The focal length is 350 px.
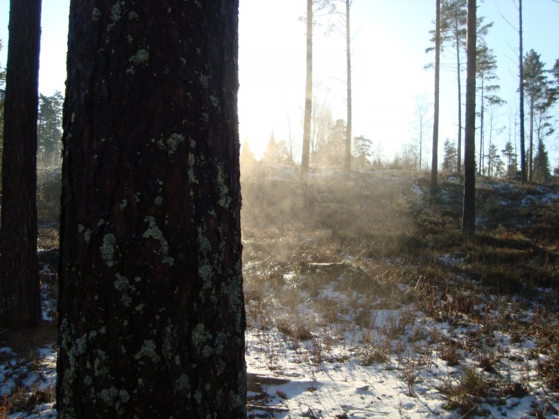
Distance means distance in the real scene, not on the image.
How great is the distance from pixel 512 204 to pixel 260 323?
15.0 m

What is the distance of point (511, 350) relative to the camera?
465 cm

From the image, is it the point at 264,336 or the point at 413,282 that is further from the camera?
the point at 413,282

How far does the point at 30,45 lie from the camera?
5406 mm

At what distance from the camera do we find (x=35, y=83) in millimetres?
5449

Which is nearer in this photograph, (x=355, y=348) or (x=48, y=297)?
(x=355, y=348)

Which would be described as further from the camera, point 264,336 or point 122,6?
point 264,336

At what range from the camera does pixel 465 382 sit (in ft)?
11.6

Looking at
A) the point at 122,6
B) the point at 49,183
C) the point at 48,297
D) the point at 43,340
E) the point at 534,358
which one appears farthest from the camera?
the point at 49,183

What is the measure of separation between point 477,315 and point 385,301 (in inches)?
59.0

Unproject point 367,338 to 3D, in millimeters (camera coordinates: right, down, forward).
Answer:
(1220, 1798, 4883)

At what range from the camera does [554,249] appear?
998 centimetres

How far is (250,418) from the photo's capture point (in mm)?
2910

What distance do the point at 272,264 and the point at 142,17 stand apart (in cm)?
818

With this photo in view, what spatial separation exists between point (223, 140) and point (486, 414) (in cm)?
348

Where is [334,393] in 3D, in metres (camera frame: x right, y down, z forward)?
(0.54, 1.82, 3.46)

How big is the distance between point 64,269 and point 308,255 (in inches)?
333

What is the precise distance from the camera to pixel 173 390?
3.70ft

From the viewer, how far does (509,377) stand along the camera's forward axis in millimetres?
3824

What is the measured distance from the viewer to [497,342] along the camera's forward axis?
16.0ft

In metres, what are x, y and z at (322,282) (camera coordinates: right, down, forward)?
(0.96, 1.63, 7.79)

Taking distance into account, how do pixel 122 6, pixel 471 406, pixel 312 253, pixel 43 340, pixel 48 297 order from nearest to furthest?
1. pixel 122 6
2. pixel 471 406
3. pixel 43 340
4. pixel 48 297
5. pixel 312 253

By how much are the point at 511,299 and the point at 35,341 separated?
27.3 feet
